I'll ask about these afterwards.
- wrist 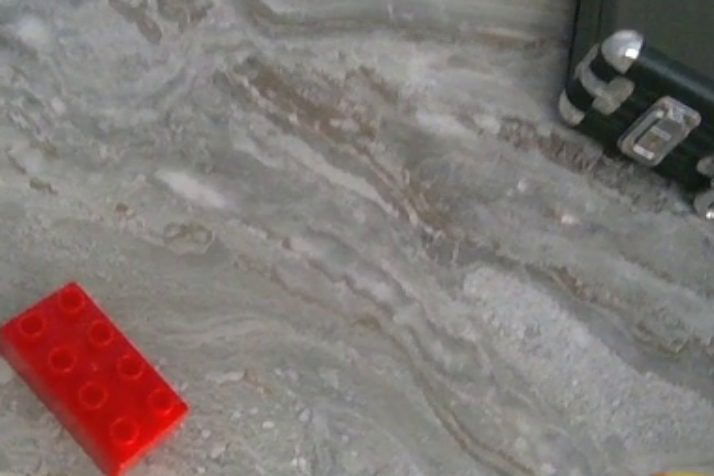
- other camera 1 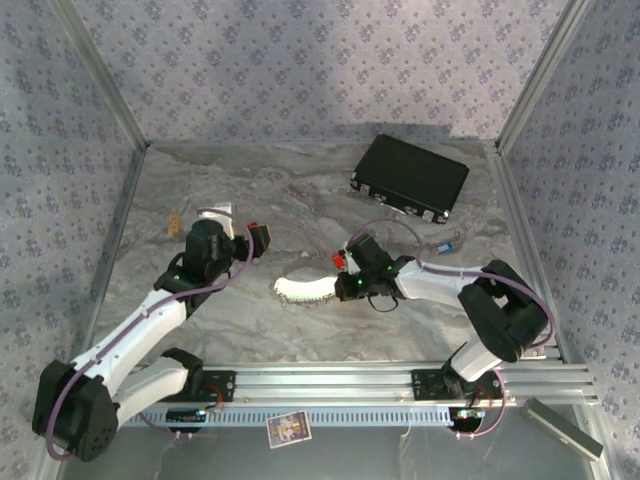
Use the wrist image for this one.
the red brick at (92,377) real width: 1.4 in
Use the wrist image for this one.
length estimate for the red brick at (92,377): 2.5 in
